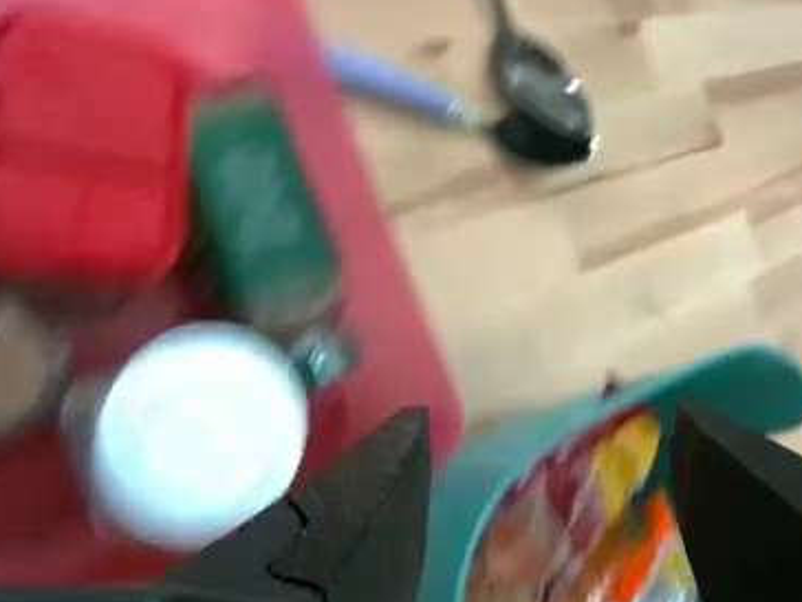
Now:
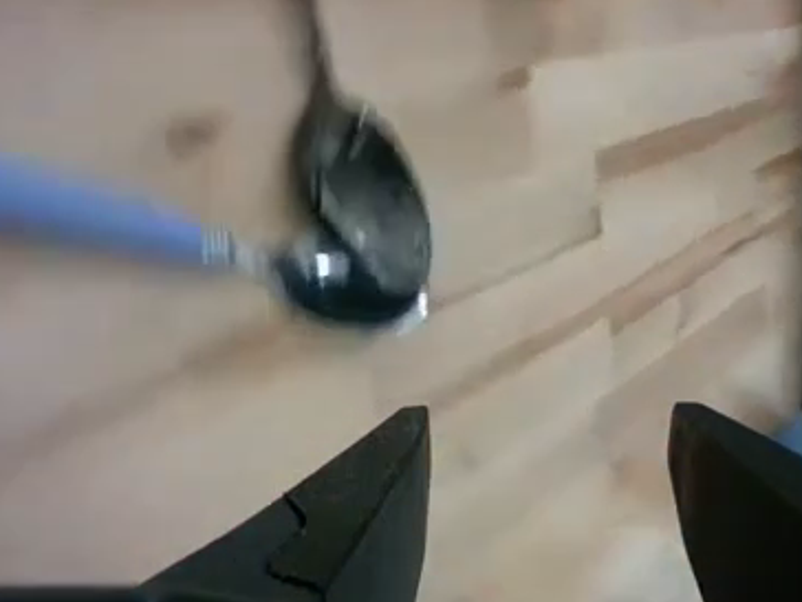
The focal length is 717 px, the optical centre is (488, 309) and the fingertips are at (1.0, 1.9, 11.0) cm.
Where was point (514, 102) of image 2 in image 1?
[632, 43]
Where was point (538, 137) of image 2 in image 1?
[655, 68]
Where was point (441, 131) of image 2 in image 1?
[586, 58]
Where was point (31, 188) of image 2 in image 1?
[356, 65]
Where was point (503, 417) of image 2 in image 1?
[671, 276]
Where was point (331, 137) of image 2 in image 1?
[514, 54]
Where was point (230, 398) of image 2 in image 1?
[469, 214]
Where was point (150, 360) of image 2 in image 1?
[422, 180]
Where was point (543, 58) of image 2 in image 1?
[648, 15]
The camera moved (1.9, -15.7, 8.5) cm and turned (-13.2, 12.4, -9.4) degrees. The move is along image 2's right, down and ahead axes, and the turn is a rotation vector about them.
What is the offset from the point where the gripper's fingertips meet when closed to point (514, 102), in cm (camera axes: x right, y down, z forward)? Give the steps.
In image 1: (632, 43)
Lens distortion: small
Corrected for the turn = (632, 43) rotated by (13.2, -12.4, 9.4) degrees = (542, -137)
Shift in y = -137 − 102 = -239 px
Pixels from centre = -137 − 309 = -446 px
Depth = (focal length × move down − pixels from centre × move ahead) ÷ shift = (717 × (-15.7) − (-446) × 8.5) ÷ (-239) = (-11256.9 − (-3791)) ÷ (-239) = -7465.9 ÷ (-239) = 31.2 cm
Right of the camera = (x − centre x) × depth ÷ focal length = (514 − 488) × 31.2 ÷ 717 = 1.1 cm
Down from the camera = (y − centre y) × depth ÷ focal length = (102 − 309) × 31.2 ÷ 717 = -9.0 cm
Offset = (right, down, depth) − fingertips = (1.1, -9.0, 31.2) − (1.0, 1.9, 11.0) = (0.1, -10.9, 20.2) cm
Between the fingers? no
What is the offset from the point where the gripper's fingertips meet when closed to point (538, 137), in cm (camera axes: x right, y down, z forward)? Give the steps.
In image 1: (655, 68)
Lens distortion: small
Corrected for the turn = (655, 68) rotated by (13.2, -12.4, 9.4) degrees = (560, -101)
Shift in y = -101 − 137 = -238 px
Pixels from centre = -101 − 309 = -410 px
Depth = (focal length × move down − pixels from centre × move ahead) ÷ shift = (717 × (-15.7) − (-410) × 8.5) ÷ (-238) = (-11256.9 − (-3485)) ÷ (-238) = -7771.9 ÷ (-238) = 32.7 cm
Right of the camera = (x − centre x) × depth ÷ focal length = (538 − 488) × 32.7 ÷ 717 = 2.3 cm
Down from the camera = (y − centre y) × depth ÷ focal length = (137 − 309) × 32.7 ÷ 717 = -7.8 cm
Offset = (right, down, depth) − fingertips = (2.3, -7.8, 32.7) − (1.0, 1.9, 11.0) = (1.3, -9.7, 21.7) cm
Between the fingers? no
